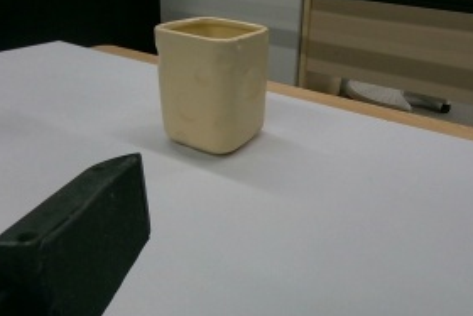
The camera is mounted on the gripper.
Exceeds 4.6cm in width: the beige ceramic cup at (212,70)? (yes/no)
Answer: yes
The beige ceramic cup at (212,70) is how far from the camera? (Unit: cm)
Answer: 29.6
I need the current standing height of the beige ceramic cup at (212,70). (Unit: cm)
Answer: 10.9
